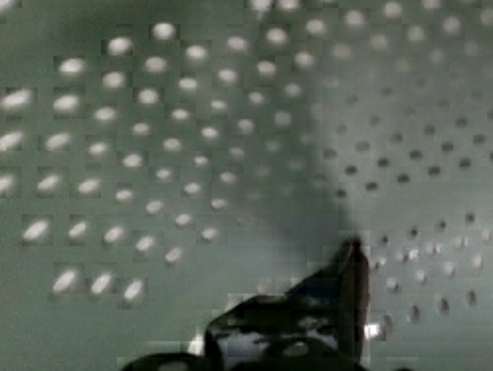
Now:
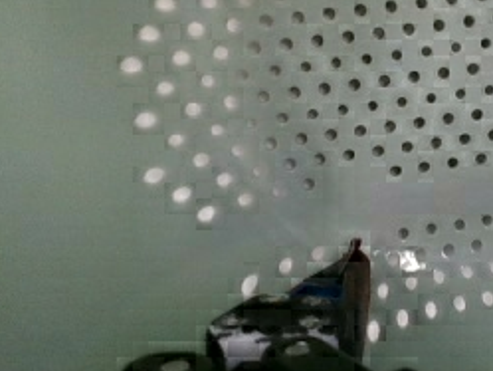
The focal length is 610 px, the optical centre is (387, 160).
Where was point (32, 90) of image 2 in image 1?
out of view
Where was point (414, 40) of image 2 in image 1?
out of view
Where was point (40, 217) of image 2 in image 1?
out of view
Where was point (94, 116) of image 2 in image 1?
out of view
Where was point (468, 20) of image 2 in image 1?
out of view
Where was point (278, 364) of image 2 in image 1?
on the gripper
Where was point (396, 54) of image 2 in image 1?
out of view
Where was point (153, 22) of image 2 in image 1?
out of view
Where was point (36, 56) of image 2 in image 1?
out of view
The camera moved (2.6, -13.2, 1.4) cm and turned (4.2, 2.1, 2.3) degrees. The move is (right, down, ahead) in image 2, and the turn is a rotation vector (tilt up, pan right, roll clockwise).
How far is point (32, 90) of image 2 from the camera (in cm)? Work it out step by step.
In image 1: out of view, so can't triangulate
Depth by eye ~ 16.0 cm
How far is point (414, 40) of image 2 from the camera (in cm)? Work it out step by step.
In image 1: out of view, so can't triangulate
Depth by eye ~ 16.4 cm
